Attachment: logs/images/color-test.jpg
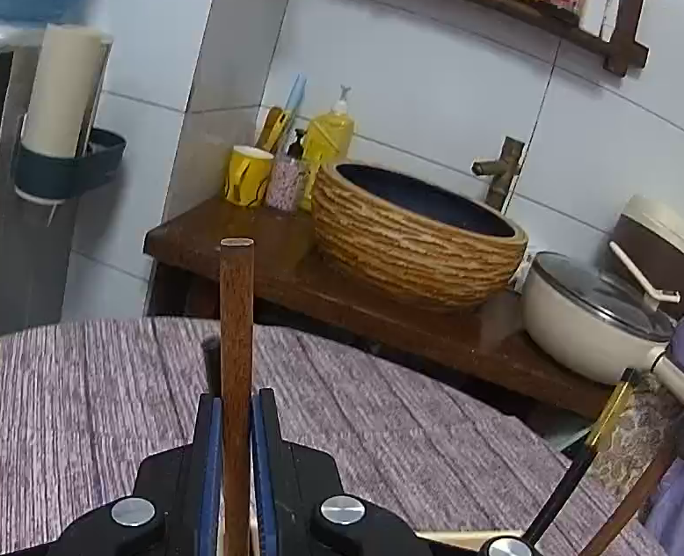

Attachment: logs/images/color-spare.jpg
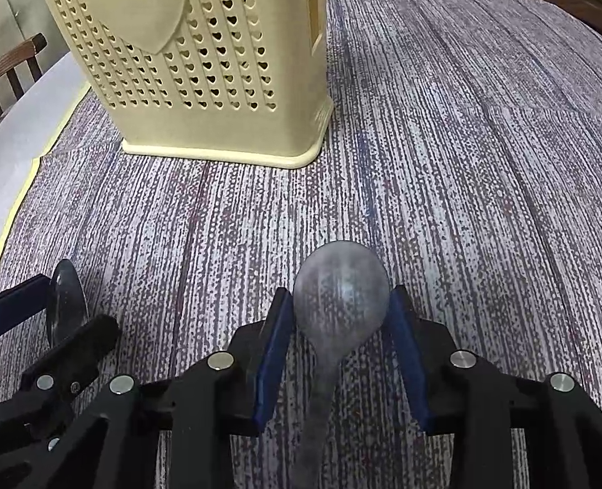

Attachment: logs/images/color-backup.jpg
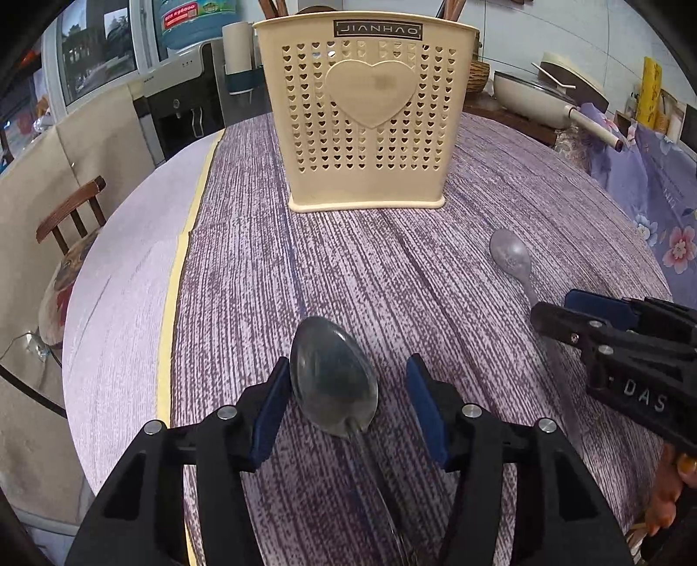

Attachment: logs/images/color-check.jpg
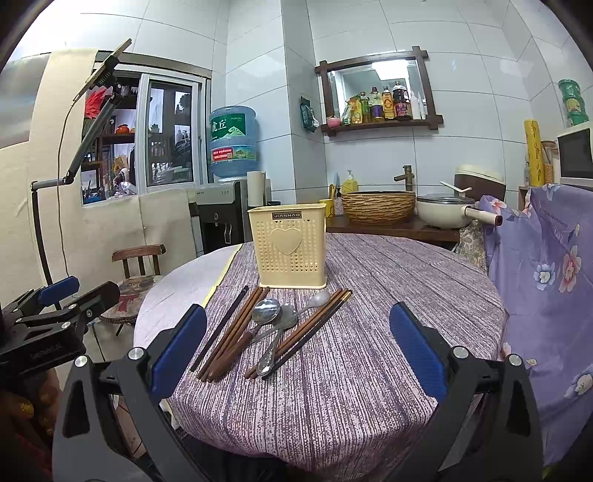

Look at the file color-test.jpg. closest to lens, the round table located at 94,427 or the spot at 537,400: the round table located at 94,427
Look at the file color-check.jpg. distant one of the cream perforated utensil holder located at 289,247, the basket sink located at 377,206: the basket sink
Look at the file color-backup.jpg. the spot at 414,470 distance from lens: 9.4 cm
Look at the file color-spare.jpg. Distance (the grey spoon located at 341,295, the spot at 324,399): 3.9 cm
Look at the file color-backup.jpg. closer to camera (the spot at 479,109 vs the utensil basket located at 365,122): the utensil basket located at 365,122
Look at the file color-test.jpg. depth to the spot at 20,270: 73.5 cm
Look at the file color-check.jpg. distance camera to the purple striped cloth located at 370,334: 27.3 cm
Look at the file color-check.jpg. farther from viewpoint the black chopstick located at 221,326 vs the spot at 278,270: the spot at 278,270
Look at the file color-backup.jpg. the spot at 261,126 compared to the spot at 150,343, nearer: the spot at 150,343
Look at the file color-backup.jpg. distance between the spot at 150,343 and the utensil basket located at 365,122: 20.2 cm
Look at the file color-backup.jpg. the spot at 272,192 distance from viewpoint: 23.2 cm
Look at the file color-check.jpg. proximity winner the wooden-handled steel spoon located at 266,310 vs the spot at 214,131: the wooden-handled steel spoon located at 266,310
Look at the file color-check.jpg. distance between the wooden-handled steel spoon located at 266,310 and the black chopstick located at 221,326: 7.5 cm
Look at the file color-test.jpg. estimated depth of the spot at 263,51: 102.8 cm
